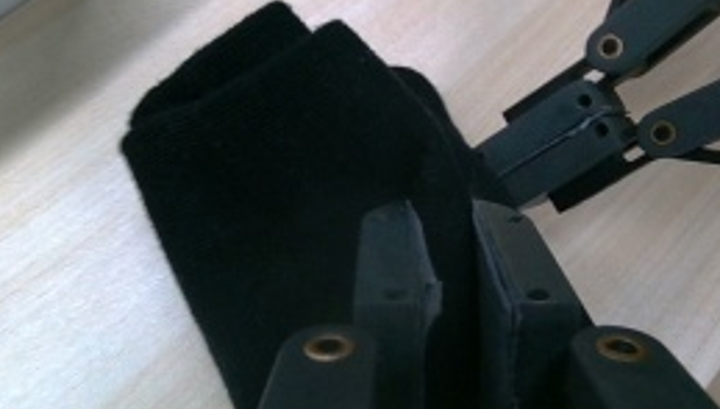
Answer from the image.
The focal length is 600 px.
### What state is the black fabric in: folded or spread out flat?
Folded

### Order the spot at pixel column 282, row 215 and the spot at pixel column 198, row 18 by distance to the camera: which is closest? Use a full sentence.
When the spot at pixel column 282, row 215 and the spot at pixel column 198, row 18 are compared by distance to the camera, the closer is the spot at pixel column 282, row 215.

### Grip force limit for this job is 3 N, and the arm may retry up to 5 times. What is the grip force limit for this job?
The grip force limit is 3 N.

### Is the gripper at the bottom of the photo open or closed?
Slightly open

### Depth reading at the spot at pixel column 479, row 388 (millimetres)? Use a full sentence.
In camera coordinates, the spot at pixel column 479, row 388 has a depth of 87 millimetres.

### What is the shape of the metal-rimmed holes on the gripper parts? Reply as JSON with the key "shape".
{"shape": "round"}

